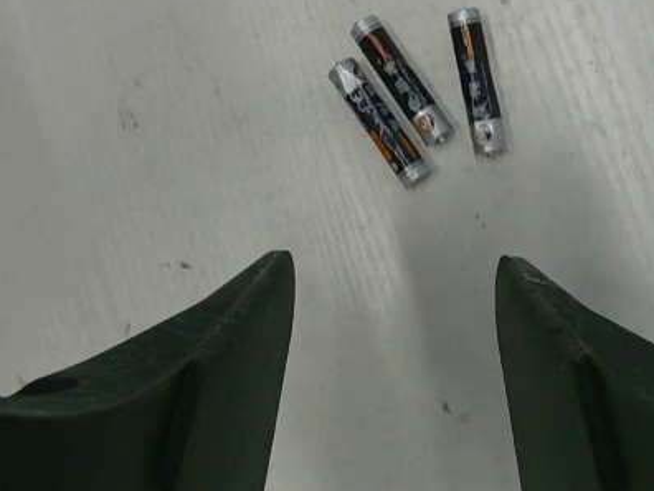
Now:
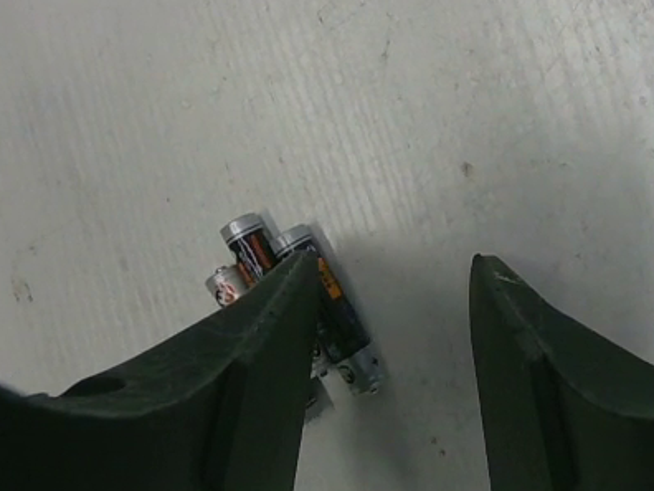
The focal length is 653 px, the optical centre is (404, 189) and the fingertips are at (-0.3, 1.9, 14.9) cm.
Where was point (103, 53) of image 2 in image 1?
out of view
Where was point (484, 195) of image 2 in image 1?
[518, 18]
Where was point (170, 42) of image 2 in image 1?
out of view
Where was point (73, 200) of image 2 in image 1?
[173, 41]
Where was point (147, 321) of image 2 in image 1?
[238, 137]
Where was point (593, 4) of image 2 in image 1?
out of view
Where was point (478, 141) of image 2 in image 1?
out of view
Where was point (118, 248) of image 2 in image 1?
[213, 79]
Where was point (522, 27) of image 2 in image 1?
out of view
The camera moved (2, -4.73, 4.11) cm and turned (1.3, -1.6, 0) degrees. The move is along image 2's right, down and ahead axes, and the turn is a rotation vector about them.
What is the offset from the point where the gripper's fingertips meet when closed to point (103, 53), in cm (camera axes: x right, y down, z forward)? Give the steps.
Same point in image 1: out of view, so can't triangulate
Depth by eye ≈ 17.3 cm
Right of the camera = (x - centre x) * depth / focal length = (103 - 404) * 17.3 / 653 = -8.0 cm
Down from the camera = (y - centre y) * depth / focal length = (53 - 189) * 17.3 / 653 = -3.6 cm
From the fingertips = (right, down, depth) - fingertips = (-8.0, -3.6, 17.3) - (-0.3, 1.9, 14.9) = (-7.7, -5.5, 2.4) cm
Would the fingertips close on that exact spot? no
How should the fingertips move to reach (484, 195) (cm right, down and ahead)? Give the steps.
Same point in image 1: (518, 18)
Lens distortion: small
With the camera's turn undone = (518, 18) rotated by (-1.3, 1.6, 0) degrees = (536, 33)
Disparity in y = 33 - 195 = -162 px
Pixels from centre = 33 - 189 = -156 px
Depth = (focal length * move down - pixels from centre * move ahead) / disparity = (653 * (-4.73) - (-156) * 4.11) / (-162) = (-3088.69 - (-641.16)) / (-162) = -2447.53 / (-162) = 15.1 cm
Right of the camera = (x - centre x) * depth / focal length = (484 - 404) * 15.1 / 653 = 1.8 cm
Down from the camera = (y - centre y) * depth / focal length = (195 - 189) * 15.1 / 653 = 0.1 cm
From the fingertips = (right, down, depth) - fingertips = (1.8, 0.1, 15.1) - (-0.3, 1.9, 14.9) = (2.1, -1.8, 0.2) cm
Would the fingertips close on that exact spot? maybe
